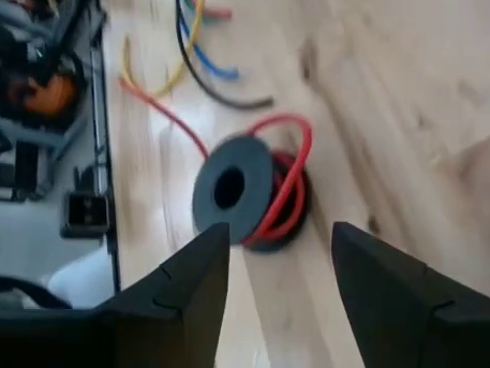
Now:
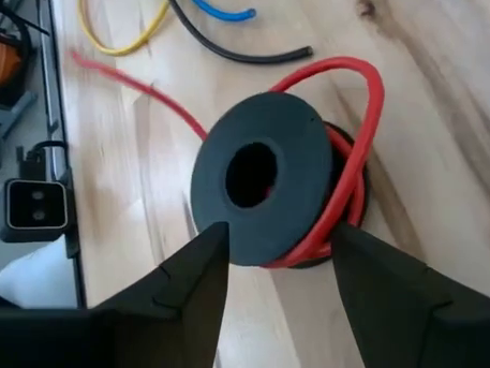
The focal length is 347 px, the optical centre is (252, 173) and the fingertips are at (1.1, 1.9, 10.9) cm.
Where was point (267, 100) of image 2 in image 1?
[242, 141]
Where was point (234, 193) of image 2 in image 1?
[219, 200]
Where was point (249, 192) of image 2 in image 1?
[228, 199]
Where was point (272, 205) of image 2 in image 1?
[240, 207]
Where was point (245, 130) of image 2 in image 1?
[227, 159]
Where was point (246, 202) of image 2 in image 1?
[225, 205]
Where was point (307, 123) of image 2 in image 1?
[264, 157]
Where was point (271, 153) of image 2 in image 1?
[242, 175]
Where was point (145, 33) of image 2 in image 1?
[168, 82]
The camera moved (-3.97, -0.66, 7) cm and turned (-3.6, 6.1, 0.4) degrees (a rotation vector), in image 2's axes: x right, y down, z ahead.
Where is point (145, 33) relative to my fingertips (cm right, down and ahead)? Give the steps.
Same point in image 1: (168, 82)
Lens distortion: small
Without the rotation = (168, 82) rotated by (3.6, -6.1, -0.4) degrees = (125, 56)
Shift in y = 56 - 33 = 23 px
Pixels from centre = 56 - 173 = -117 px
Depth = (focal length * move down - pixels from centre * move ahead) / shift = (347 * (-0.66) - (-117) * 7) / 23 = (-229.02 - (-819)) / 23 = 589.98 / 23 = 25.7 cm
Right of the camera = (x - centre x) * depth / focal length = (145 - 252) * 25.7 / 347 = -7.9 cm
Down from the camera = (y - centre y) * depth / focal length = (33 - 173) * 25.7 / 347 = -10.4 cm
Offset = (right, down, depth) - fingertips = (-7.9, -10.4, 25.7) - (1.1, 1.9, 10.9) = (-9.0, -12.3, 14.8) cm
Would closing now pinch that exact spot? no
